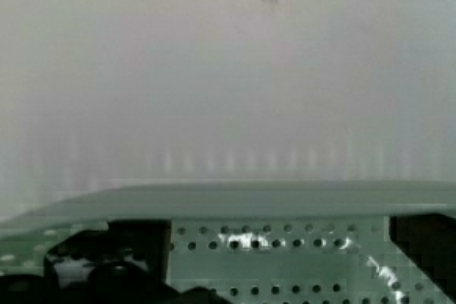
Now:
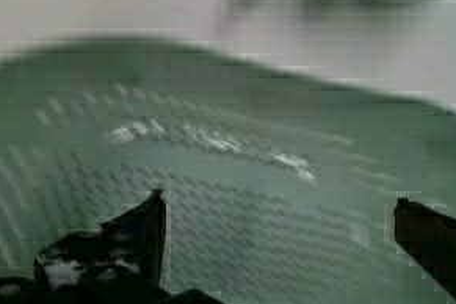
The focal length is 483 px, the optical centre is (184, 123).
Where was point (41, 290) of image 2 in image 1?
on the gripper
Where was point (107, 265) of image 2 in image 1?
on the gripper
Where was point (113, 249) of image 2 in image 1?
on the gripper
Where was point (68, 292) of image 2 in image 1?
on the gripper
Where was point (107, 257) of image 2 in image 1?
on the gripper
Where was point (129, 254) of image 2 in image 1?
on the gripper
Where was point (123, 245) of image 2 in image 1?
on the gripper
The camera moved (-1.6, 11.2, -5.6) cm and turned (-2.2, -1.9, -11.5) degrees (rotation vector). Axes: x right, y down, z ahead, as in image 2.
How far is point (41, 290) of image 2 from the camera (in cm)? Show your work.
Match in image 1: it moves with the camera, so can't triangulate
Estimated depth ≈ 9.6 cm
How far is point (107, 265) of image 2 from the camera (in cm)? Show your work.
Match in image 1: it moves with the camera, so can't triangulate
Estimated depth ≈ 10.4 cm
